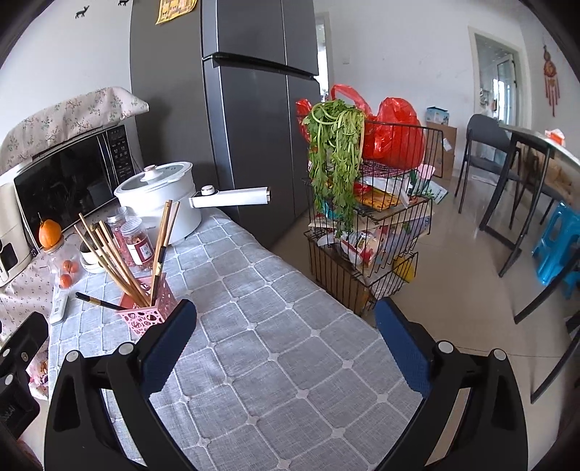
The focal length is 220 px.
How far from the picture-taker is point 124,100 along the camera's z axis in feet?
1.557

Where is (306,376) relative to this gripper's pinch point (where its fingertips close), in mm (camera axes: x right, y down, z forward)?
(26, 143, 123)

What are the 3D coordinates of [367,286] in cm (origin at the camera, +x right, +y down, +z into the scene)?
(20.3, 11.6, 52.1)

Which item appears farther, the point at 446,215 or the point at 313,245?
the point at 446,215

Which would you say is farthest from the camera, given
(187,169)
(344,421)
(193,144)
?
(193,144)

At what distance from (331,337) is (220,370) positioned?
17.0 centimetres

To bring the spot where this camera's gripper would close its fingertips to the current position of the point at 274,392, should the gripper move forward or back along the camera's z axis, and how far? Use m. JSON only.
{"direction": "forward", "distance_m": 0.107}

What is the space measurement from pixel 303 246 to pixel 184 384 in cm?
83.4

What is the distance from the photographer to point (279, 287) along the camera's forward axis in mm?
403

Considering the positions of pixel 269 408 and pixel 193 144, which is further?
pixel 193 144

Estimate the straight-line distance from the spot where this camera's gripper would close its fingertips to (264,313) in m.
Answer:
0.245

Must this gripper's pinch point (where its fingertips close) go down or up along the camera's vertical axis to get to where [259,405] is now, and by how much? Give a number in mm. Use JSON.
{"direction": "down", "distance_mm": 171}

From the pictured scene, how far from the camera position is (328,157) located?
1.279ft

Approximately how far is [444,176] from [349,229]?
7.408ft

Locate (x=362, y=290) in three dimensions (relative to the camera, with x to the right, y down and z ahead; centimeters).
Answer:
(20.0, 13.5, 55.2)

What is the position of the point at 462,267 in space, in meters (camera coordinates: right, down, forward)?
(0.847, 0.135, 0.821)

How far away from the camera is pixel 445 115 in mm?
1660

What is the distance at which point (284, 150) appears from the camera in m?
0.912

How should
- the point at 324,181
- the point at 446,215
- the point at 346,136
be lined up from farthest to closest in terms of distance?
the point at 446,215 > the point at 324,181 > the point at 346,136

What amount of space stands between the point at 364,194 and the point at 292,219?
27.35 inches

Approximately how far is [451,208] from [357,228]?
137.7 cm

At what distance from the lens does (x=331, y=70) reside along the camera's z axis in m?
2.132

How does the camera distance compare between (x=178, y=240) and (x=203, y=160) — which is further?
(x=203, y=160)

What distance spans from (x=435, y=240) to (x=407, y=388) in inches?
41.41

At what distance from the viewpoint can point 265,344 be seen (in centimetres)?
30.4

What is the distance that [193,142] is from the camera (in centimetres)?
67.7

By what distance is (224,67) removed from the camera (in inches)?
19.71
